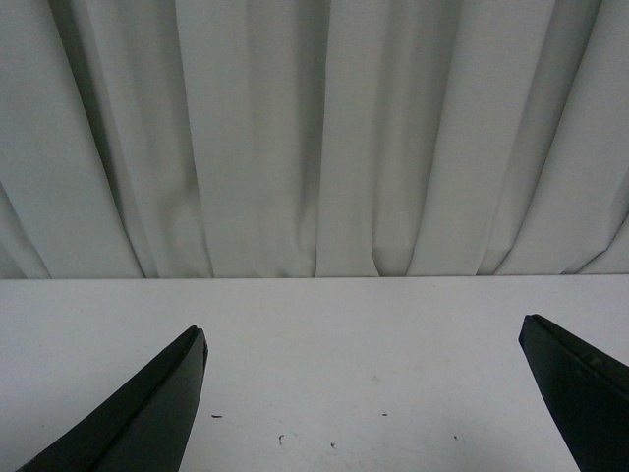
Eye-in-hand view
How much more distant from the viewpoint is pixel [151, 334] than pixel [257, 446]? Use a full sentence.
The offset in depth of pixel [151, 334] relative to pixel [257, 446] is 4.8 inches.
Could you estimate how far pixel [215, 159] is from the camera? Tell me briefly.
The range from the camera to pixel [215, 159] is 17.1 inches.
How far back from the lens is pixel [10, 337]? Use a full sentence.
From where the picture was taken, pixel [10, 337] is about 18.2 inches away.
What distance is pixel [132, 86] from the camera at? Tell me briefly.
The camera sees pixel [132, 86] at a depth of 15.4 inches.
